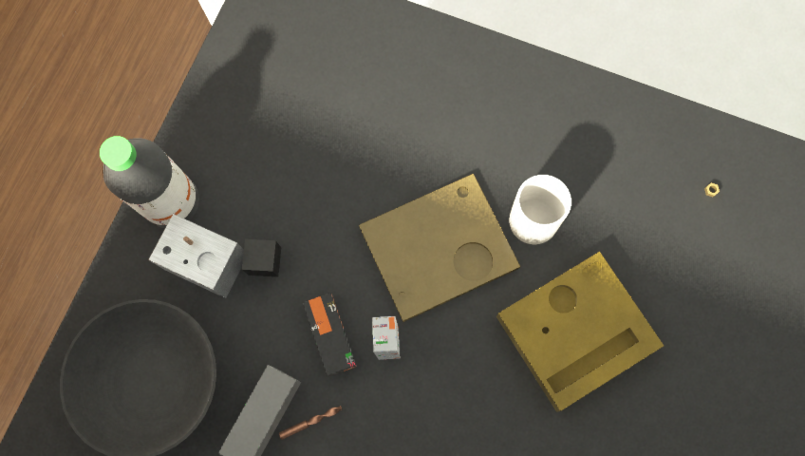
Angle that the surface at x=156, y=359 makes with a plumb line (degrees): 90 deg
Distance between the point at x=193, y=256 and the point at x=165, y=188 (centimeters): 7.8 cm
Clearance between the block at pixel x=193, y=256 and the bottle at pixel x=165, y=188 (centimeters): 0.5 cm
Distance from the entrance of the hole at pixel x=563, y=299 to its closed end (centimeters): 0.9 cm
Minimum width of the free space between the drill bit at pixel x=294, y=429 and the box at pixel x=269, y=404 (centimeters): 0.6 cm
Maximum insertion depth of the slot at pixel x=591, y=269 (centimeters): 0.3 cm
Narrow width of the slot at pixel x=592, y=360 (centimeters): 1.7 cm
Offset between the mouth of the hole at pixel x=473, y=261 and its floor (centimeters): 0.6 cm
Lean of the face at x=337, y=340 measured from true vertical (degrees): 90 deg
